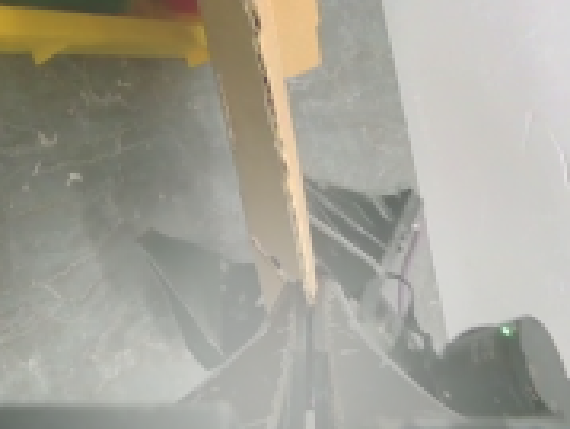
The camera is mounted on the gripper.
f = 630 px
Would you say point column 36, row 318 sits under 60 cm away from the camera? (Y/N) Y
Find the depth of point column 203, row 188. 43.7 cm
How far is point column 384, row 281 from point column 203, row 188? 17.7 cm
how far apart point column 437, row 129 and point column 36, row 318 60.2 cm
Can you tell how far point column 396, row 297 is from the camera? 32.0 cm
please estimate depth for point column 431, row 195 80.3 cm
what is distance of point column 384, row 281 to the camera 30.3 cm
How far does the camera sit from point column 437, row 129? 79.9 cm
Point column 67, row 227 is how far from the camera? 34.1 cm
